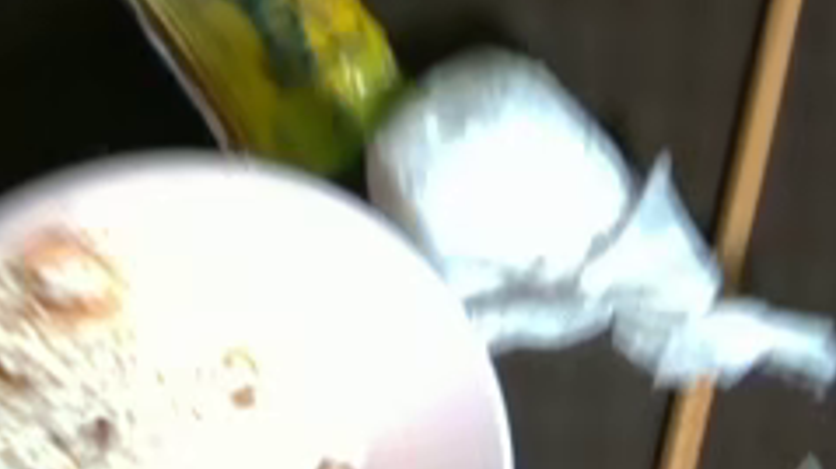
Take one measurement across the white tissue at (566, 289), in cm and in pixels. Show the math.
Actual size ≈ 4.8 cm
Edges: (505, 349), (670, 187)
Apparent size = √((670 − 505)² + (349 − 187)²) = 231 px
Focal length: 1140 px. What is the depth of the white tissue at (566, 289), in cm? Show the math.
Depth = focal length × actual size ÷ apparent size = 1140 × 4.8 ÷ 231 = 23.7 cm
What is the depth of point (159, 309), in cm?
22.1
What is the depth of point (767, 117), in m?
0.271
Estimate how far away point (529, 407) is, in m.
0.256
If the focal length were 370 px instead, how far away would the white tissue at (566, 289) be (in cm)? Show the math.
Depth = focal length × actual size ÷ apparent size = 370 × 4.8 ÷ 231 = 7.7 cm
